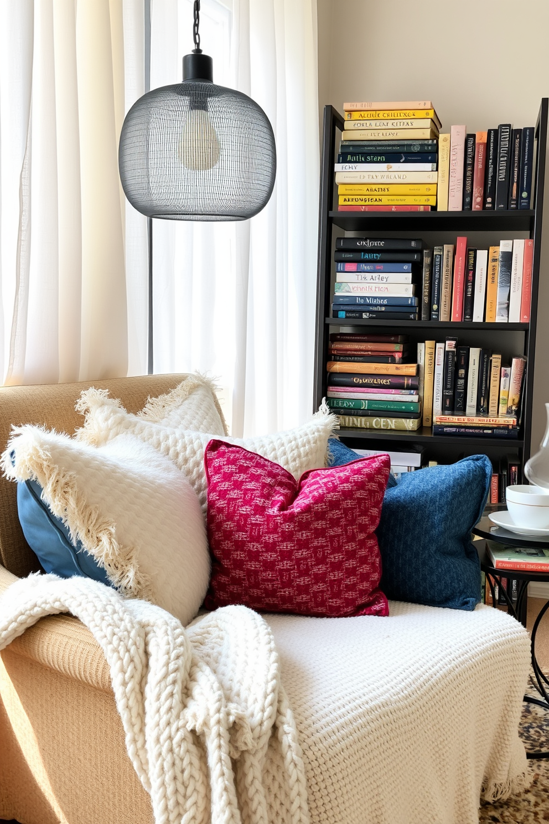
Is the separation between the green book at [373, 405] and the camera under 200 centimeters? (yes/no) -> No
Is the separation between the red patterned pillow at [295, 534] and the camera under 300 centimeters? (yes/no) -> Yes
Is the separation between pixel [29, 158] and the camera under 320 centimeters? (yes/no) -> Yes
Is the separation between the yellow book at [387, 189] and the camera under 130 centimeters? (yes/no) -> No
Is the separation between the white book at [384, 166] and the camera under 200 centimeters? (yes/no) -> No
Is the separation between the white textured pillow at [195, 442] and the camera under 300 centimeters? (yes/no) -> Yes
